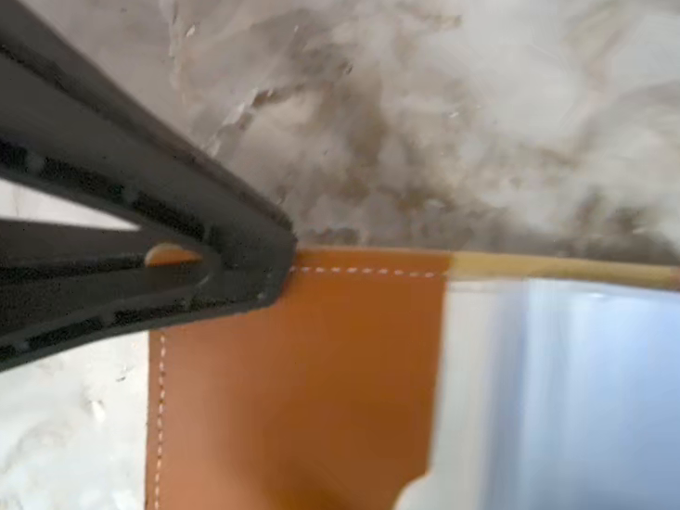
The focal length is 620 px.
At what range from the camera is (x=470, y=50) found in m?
0.155

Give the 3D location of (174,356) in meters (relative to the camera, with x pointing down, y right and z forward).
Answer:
(0.021, -0.037, 0.135)

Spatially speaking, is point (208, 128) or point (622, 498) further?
point (208, 128)

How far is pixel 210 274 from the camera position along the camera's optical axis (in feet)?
0.360

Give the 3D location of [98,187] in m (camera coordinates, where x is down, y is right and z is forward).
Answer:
(-0.010, -0.037, 0.091)

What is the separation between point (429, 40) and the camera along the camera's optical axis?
0.158 metres

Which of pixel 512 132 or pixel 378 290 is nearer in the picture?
pixel 378 290

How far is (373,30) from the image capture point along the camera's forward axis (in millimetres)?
163

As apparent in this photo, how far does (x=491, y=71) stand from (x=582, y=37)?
0.80 inches

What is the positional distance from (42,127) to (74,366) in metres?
0.118

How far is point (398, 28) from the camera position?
161mm

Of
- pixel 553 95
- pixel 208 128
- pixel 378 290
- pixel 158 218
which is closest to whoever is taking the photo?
pixel 158 218

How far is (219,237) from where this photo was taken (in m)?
0.104

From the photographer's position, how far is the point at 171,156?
9.8 centimetres

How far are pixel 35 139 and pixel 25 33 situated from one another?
0.023 metres

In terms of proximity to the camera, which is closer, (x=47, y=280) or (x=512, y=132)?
(x=47, y=280)

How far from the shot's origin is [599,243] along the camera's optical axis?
0.462ft

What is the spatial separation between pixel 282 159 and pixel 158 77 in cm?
5.0

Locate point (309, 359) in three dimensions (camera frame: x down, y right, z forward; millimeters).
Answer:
(20, -7, 129)

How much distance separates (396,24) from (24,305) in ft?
0.360

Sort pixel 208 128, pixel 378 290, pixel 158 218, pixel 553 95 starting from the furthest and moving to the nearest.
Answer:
pixel 208 128, pixel 553 95, pixel 378 290, pixel 158 218

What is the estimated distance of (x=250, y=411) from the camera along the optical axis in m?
0.132

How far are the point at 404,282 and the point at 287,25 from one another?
0.084 meters
